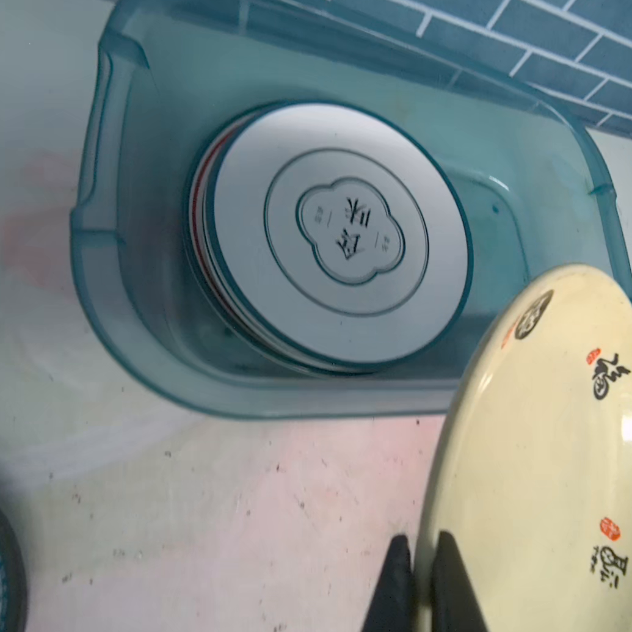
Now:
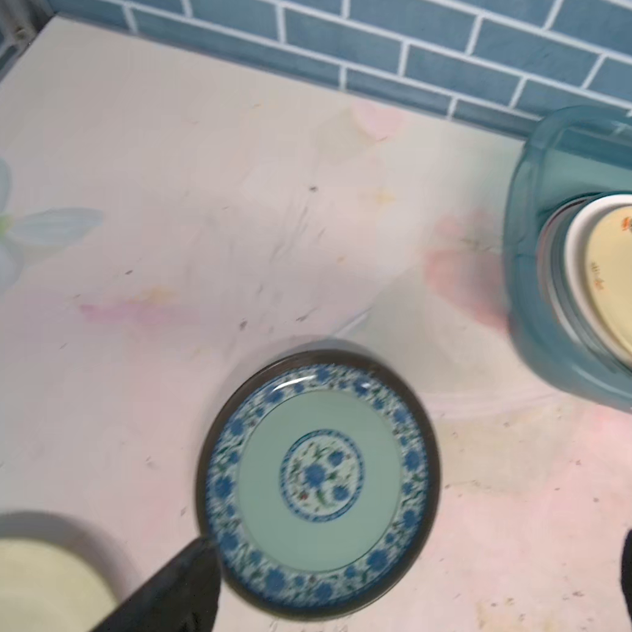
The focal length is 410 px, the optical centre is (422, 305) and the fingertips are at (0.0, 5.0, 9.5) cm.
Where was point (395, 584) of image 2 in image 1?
out of view
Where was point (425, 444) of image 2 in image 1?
out of view
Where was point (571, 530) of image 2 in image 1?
[270, 555]
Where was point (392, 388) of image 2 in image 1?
out of view
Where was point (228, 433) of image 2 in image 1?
out of view
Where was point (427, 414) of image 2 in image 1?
[4, 494]
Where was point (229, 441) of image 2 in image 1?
out of view
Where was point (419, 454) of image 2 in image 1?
out of view
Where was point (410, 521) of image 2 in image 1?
out of view
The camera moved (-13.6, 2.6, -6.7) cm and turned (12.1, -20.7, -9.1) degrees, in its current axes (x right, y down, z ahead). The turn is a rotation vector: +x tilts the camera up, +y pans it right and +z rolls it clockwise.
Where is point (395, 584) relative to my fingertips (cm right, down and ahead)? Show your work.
Match in image 1: out of view, so can't triangulate
Depth by eye ≈ 24.6 cm
Right of the camera ≈ -1.5 cm
Down from the camera ≈ 15.6 cm
From the fingertips = (right, down, depth) - fingertips = (-1.5, 15.6, 24.6) - (0.0, 5.0, 9.5) = (-1.5, 10.6, 15.1) cm
Between the fingers? no
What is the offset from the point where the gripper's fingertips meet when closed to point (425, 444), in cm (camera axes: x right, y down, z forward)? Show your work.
Match in image 1: out of view, so can't triangulate
Depth by eye ≈ 28.7 cm
Right of the camera ≈ 0.2 cm
Down from the camera ≈ 9.1 cm
From the fingertips = (right, down, depth) - fingertips = (0.2, 9.1, 28.7) - (0.0, 5.0, 9.5) = (0.2, 4.1, 19.2) cm
Between the fingers? no
